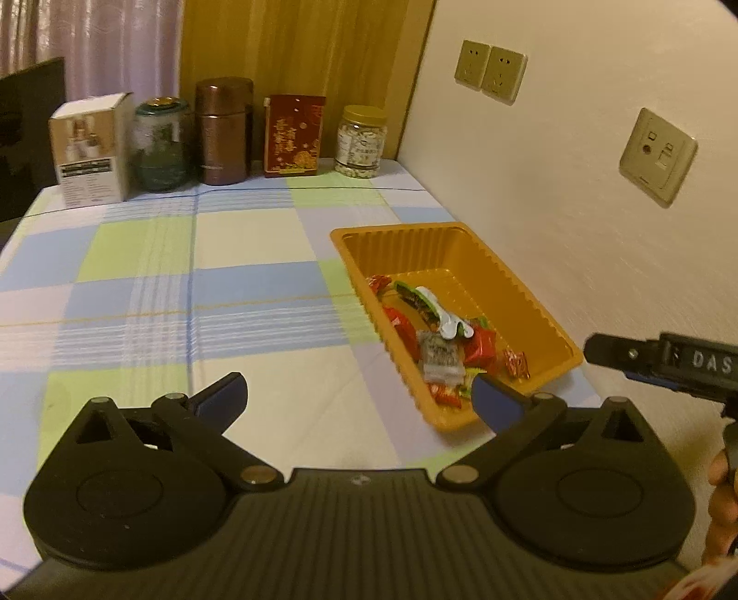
What is the true 3D distance from pixel 224,87 to the nut jar at pixel 360,141?
Answer:
0.283 m
What's the distance between the grey sachet at pixel 441,358 and the white box at pixel 90,148?
Answer:
0.619 m
Along the viewing direction, how far away is the white box at pixel 90,148?
Answer:
0.410 m
Say how far the brown canister at pixel 224,132 is from the red box at pixel 293,136.
Answer:
0.130 m
in the picture how much farther away the brown canister at pixel 224,132 is than the grey sachet at pixel 441,358
Answer:
0.198 m
which of pixel 141,195 and pixel 572,299 does the camera see from farther away
Answer:
pixel 141,195
